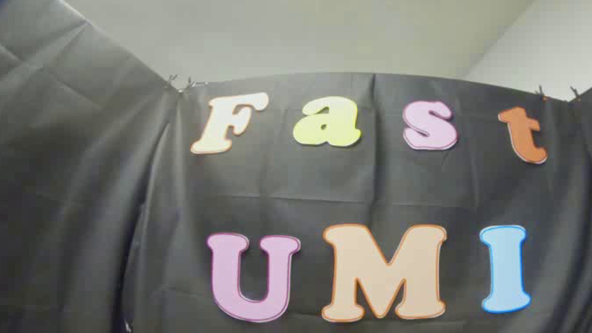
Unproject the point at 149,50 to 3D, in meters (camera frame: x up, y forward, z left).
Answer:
(1.320, 2.203, 1.379)

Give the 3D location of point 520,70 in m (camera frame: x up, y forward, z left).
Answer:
(0.961, 1.541, -1.579)

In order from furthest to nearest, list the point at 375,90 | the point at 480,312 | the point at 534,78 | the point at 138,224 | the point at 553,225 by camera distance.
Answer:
1. the point at 534,78
2. the point at 375,90
3. the point at 138,224
4. the point at 553,225
5. the point at 480,312

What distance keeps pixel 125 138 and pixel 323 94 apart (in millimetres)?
844

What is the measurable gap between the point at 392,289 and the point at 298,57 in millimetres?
2336

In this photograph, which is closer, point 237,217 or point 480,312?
point 480,312

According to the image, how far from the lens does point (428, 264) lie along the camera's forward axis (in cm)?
70.0

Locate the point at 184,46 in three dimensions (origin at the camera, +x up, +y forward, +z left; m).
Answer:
(1.287, 2.238, 1.023)

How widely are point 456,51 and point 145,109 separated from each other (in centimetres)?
256.8

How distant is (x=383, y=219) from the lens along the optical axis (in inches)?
31.84

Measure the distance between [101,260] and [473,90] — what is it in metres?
1.646

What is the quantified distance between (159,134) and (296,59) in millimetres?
1666

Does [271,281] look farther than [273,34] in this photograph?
No

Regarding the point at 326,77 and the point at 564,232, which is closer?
the point at 564,232

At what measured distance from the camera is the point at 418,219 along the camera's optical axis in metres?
0.785

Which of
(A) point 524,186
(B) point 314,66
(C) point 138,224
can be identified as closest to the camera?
(A) point 524,186

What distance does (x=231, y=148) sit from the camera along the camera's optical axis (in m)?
1.080

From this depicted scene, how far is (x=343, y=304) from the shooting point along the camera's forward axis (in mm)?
687

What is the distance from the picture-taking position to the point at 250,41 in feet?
7.432

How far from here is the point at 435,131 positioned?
96.3 cm

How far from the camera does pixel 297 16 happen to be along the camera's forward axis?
206.3cm

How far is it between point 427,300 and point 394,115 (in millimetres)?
754

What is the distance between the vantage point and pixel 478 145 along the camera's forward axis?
88.5 centimetres
